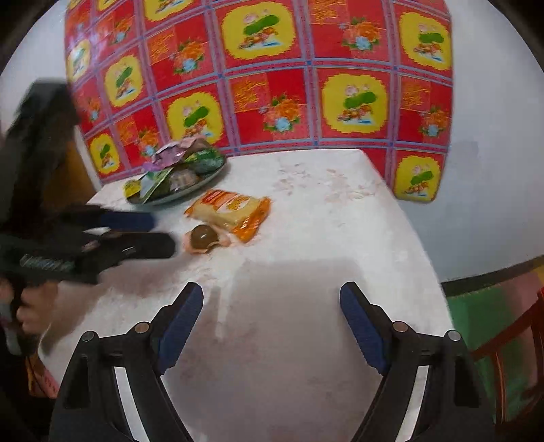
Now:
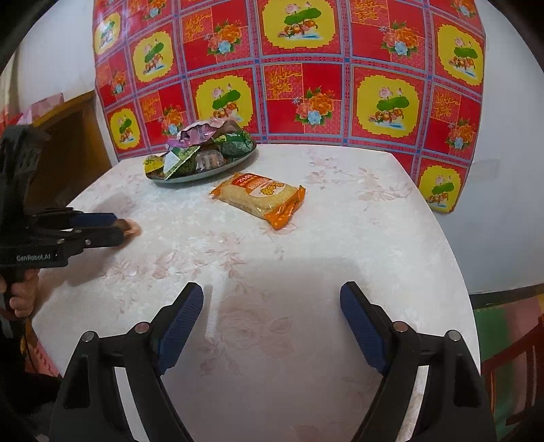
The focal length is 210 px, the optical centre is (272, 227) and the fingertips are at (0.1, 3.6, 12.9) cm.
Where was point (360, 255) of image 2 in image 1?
[325, 258]
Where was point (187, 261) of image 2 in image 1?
[166, 280]
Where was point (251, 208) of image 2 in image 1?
[219, 224]
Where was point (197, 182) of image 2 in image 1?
[173, 202]
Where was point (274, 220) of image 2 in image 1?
[240, 234]
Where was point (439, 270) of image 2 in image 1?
[407, 267]
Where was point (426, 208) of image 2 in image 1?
[394, 204]
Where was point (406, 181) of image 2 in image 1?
[373, 177]
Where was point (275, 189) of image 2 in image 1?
[240, 204]
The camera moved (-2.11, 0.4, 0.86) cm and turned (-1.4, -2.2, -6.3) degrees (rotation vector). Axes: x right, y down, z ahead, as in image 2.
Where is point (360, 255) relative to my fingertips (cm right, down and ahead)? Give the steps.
In image 1: (325, 258)
Lens distortion: too large to triangulate
Depth by eye ~ 14.0 cm
Right of the camera ~ 6.3 cm
Down from the camera ~ 2.0 cm
Offset = (right, down, depth) - fingertips = (6.3, 2.0, 14.0) - (0.1, 3.6, 12.9) = (6.2, -1.6, 1.1) cm
Would the fingertips close on that exact spot? no
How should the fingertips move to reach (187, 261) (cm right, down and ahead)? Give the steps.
In image 1: (166, 280)
Lens distortion: too large to triangulate
Depth by eye ~ 15.2 cm
Right of the camera ~ -6.7 cm
Down from the camera ~ 2.6 cm
Offset = (right, down, depth) - fingertips = (-6.7, 2.6, 15.2) - (0.1, 3.6, 12.9) = (-6.8, -1.0, 2.3) cm
Would the fingertips close on that exact spot? no
